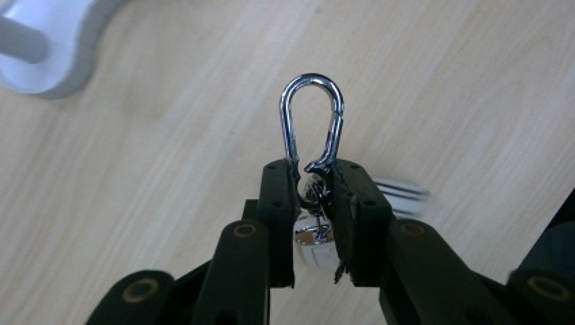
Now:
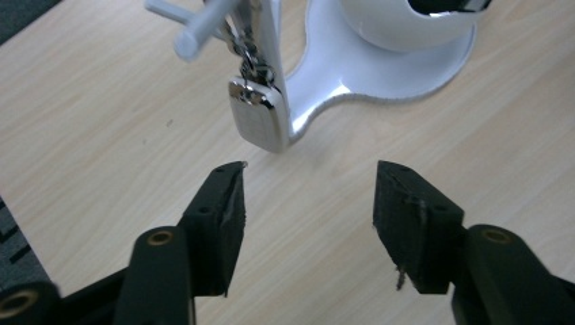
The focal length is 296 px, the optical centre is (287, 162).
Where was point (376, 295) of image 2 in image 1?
hidden
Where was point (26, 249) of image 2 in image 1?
out of view
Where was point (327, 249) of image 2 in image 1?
[182, 227]
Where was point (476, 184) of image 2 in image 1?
[363, 57]
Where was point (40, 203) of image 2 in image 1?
out of view
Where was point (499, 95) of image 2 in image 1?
out of view
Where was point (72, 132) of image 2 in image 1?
out of view
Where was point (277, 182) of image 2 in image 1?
[81, 158]
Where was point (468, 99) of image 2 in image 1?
out of view
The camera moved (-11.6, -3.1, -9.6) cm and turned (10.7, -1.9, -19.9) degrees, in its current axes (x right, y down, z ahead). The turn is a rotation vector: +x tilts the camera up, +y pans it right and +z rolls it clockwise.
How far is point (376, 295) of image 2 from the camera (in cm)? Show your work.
Match in image 1: hidden, so can't triangulate
Estimated depth: about 27.0 cm
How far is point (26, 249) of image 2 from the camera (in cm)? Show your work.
Match in image 1: out of view, so can't triangulate
Estimated depth: about 89.8 cm
